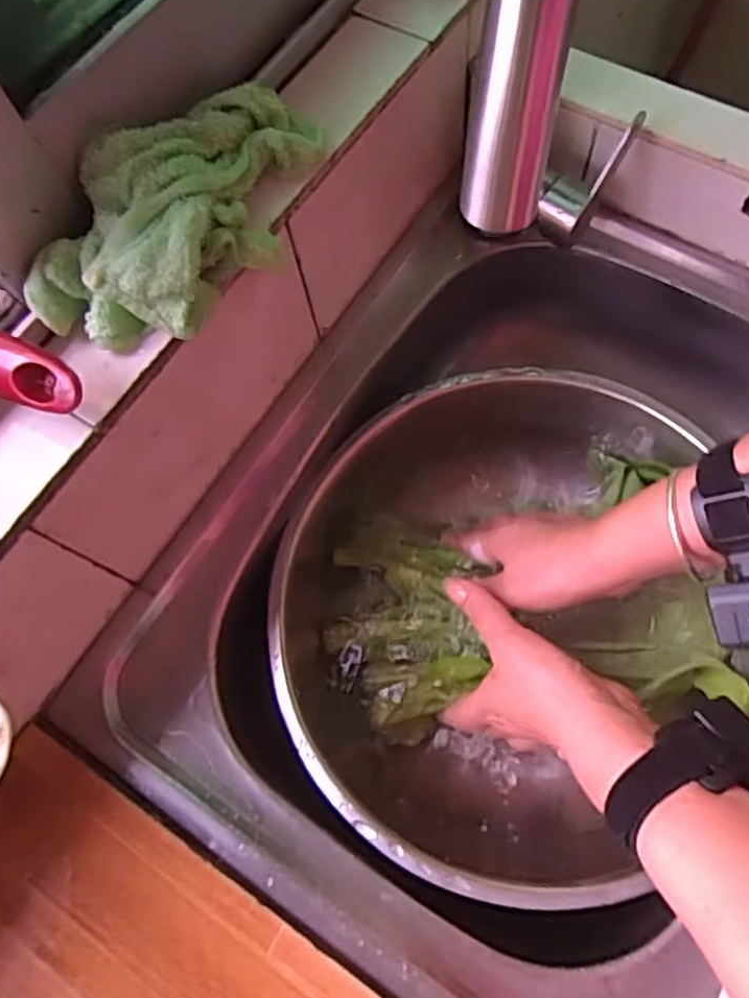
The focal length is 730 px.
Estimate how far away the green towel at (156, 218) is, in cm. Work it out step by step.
Endpoints: (250, 81), (119, 354)
Actual size ≈ 14.8 cm
Apparent size = √((250 - 119)² + (354 - 81)²) = 303 px
Depth = focal length × actual size / apparent size = 730 × 14.8 / 303 = 35.7 cm
